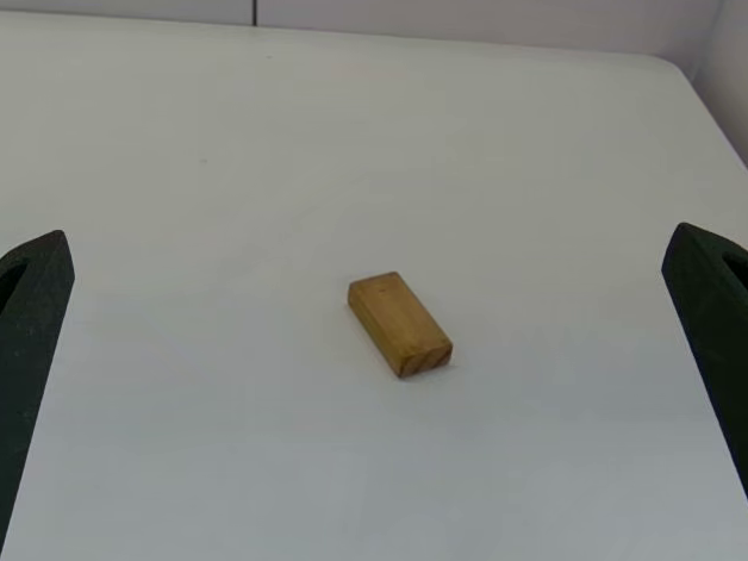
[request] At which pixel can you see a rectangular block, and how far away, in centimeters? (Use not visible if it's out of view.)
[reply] (400, 324), 37 centimeters
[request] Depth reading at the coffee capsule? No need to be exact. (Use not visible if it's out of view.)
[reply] not visible
